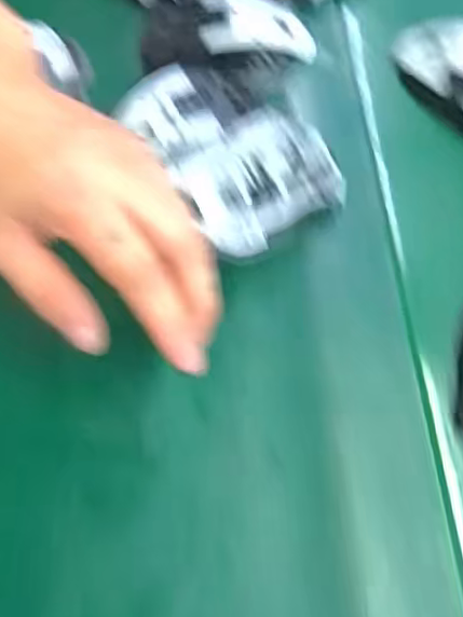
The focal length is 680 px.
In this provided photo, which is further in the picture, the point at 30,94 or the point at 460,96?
the point at 460,96

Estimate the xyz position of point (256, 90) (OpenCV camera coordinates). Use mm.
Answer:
(17, -152, 455)

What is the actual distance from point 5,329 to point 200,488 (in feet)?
0.461

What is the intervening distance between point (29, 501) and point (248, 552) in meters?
0.119

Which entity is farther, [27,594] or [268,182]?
[268,182]

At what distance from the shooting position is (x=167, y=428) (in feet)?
1.302

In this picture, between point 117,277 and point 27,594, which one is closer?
point 117,277

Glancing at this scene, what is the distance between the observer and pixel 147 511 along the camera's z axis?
15.12 inches

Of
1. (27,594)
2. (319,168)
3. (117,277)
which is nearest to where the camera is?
(117,277)

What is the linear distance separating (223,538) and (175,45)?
30.6cm

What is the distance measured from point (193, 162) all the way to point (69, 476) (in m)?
0.193

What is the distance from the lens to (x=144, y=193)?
0.304 m

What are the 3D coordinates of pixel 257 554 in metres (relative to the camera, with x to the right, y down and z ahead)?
(0.012, 0.124, 0.382)

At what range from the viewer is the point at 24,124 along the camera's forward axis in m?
0.302

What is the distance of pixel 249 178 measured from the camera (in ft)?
1.396

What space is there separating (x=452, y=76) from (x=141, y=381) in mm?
293

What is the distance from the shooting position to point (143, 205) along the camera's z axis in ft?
0.990

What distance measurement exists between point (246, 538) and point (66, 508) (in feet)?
0.318

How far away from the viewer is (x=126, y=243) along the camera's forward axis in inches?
11.35

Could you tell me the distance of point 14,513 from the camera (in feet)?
1.237

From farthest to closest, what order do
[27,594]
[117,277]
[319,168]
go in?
[319,168]
[27,594]
[117,277]

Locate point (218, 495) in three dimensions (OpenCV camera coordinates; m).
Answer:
(-0.009, 0.098, 0.390)

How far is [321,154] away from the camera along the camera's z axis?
424 millimetres
